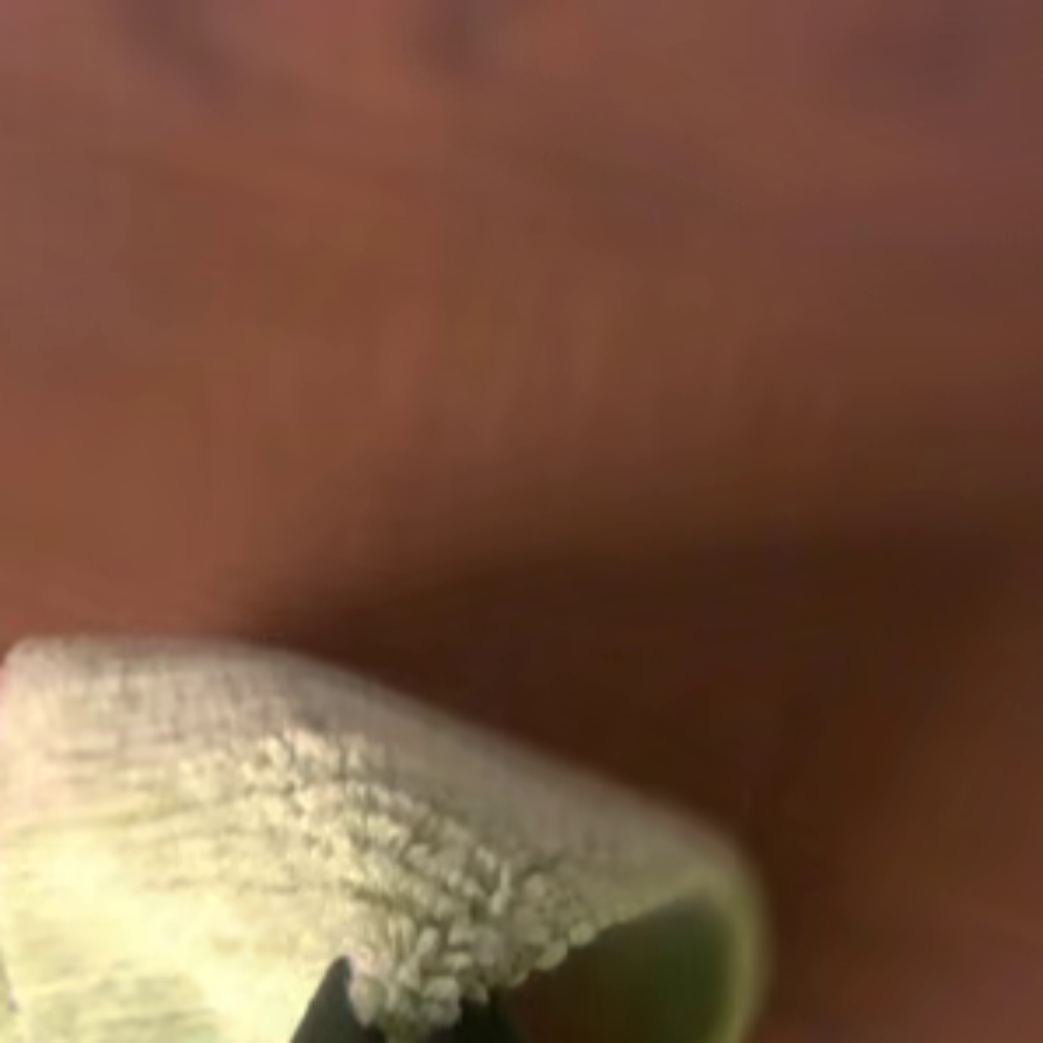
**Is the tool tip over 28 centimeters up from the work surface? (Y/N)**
N

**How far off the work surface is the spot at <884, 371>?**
Its height is 0.0 centimeters.

